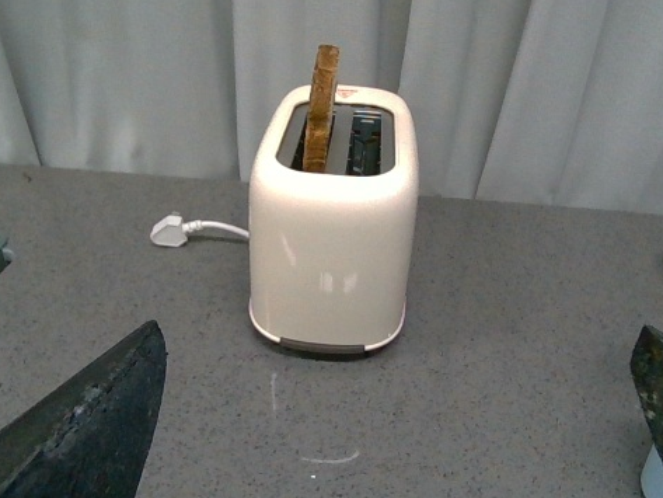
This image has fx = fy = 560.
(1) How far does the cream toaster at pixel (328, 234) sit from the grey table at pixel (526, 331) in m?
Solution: Around 0.232 m.
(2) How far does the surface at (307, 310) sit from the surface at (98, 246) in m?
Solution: Around 0.285 m.
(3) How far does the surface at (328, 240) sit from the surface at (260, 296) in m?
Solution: Around 0.088 m.
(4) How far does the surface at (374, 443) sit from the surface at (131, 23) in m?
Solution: Around 0.521 m.
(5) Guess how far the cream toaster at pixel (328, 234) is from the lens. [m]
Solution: 0.404 m.
